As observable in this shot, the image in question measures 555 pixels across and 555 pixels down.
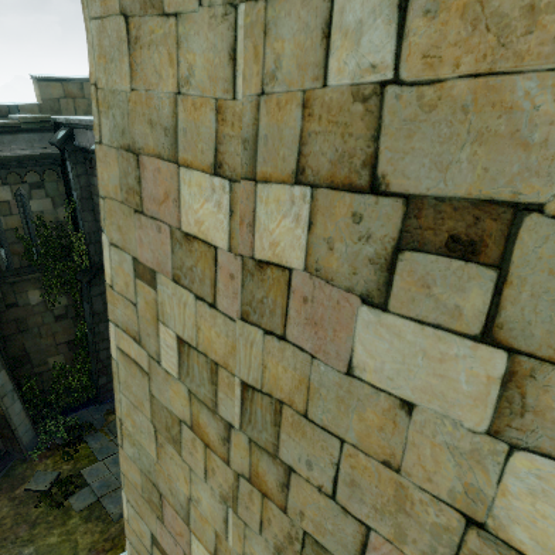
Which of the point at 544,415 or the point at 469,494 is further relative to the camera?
the point at 469,494

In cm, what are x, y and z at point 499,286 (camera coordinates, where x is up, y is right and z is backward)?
(-4, 68, -143)

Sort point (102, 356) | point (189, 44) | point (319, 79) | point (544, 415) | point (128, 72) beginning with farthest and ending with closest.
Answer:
1. point (102, 356)
2. point (128, 72)
3. point (189, 44)
4. point (319, 79)
5. point (544, 415)

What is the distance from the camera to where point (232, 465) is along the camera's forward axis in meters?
2.83

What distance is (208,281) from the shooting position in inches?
105

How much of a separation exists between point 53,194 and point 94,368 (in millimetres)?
6530

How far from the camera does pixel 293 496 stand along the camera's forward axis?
7.81 feet

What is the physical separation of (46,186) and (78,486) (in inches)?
393

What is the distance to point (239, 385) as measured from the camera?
261 centimetres

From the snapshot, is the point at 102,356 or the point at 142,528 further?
the point at 102,356

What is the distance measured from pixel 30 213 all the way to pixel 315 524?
52.6 feet

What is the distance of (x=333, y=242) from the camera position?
6.28 ft

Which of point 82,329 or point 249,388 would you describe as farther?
point 82,329

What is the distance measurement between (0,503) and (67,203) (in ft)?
33.2

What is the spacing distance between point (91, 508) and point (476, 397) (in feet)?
47.7

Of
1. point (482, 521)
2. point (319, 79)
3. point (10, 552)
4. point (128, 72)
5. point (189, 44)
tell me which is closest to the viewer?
point (482, 521)

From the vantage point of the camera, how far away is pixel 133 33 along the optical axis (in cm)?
284

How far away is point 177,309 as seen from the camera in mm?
3026

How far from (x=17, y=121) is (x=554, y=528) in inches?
660

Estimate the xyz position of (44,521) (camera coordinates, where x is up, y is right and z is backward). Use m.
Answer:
(-7.32, -6.98, -12.41)

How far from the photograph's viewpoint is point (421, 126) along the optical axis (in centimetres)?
157

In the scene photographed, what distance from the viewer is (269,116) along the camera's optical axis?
2.09 meters

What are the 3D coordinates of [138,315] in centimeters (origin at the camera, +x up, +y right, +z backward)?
(-32, -110, -354)
